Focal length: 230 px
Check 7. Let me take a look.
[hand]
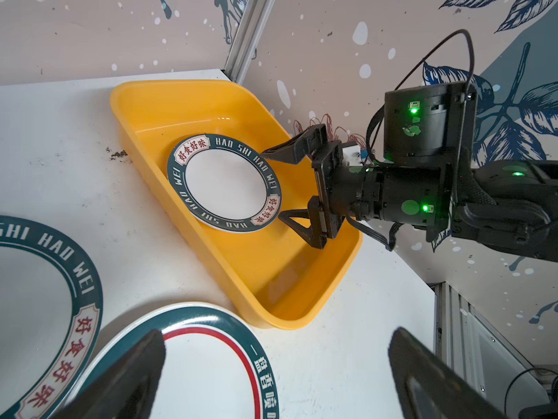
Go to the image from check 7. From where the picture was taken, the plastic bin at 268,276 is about 33.6 centimeters away.
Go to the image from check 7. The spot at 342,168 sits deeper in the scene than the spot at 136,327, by 5.4 centimeters.
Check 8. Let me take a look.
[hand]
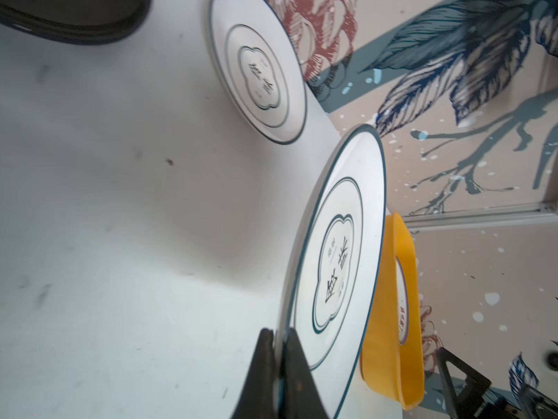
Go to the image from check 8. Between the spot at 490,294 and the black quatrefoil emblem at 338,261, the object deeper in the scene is the spot at 490,294.
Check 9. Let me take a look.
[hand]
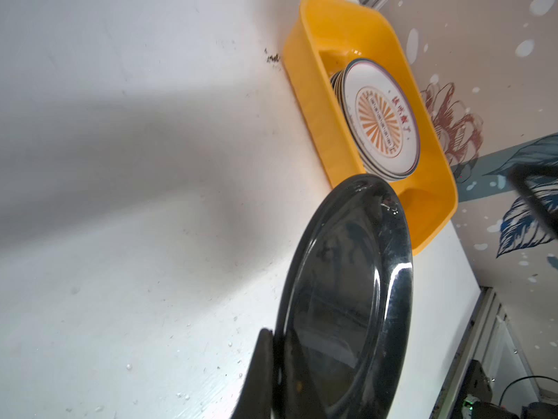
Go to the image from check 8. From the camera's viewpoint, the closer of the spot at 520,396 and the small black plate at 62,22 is the small black plate at 62,22.
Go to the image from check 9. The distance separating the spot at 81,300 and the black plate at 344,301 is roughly 19.5 centimeters.
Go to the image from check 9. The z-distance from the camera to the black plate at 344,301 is 13.5 centimeters.
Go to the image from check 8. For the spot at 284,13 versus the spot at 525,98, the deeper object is the spot at 525,98.
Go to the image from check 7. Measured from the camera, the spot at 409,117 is 19.4 centimeters away.
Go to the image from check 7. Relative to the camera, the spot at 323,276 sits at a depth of 33.0 centimeters.
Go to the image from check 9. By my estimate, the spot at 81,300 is 17.9 centimeters from the camera.
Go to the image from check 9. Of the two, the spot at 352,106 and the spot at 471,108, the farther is the spot at 471,108.
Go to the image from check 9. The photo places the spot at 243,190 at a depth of 27.4 centimeters.
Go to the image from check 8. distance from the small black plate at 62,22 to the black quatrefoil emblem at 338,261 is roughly 22.3 centimeters
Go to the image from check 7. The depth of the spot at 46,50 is 31.1 centimeters.
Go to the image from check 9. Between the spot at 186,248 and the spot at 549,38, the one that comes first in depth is the spot at 186,248.
